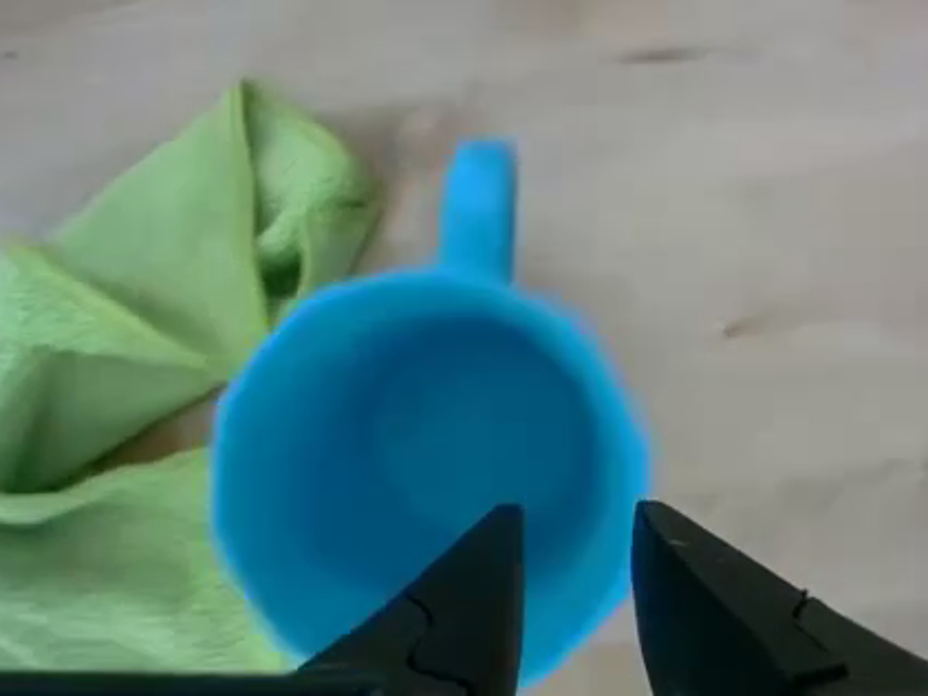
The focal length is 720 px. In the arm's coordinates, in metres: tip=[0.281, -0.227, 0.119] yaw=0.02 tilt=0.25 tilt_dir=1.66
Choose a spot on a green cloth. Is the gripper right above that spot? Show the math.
Green cloth: pixel (76, 441)
Going straight down, the gripper lands at: (536, 422)
Gap right in the image ≈ -0.139 m
Gap up in the image ≈ -0.002 m
Image right, in the arm's axes = (cos(yaw), sin(yaw)) = (cos(0.02), sin(0.02)) = (1.000, 0.020)
Image up, in the arm's axes = (-sin(yaw), cos(yaw)) = (-0.020, 1.000)
Move = gap right * image right + gap up * image up = -0.139 * (1.000, 0.020) + (-0.002) * (-0.020, 1.000) = (-0.139, -0.005) m
Target = tip + move = (0.281, -0.227) + (-0.139, -0.005) = (0.142, -0.232) m
Distance to move = sqrt((-0.139)^2 + (-0.005)^2) = 0.139 m
Lined up (within 0.02 m)? 0.139 >= 0.02, so no
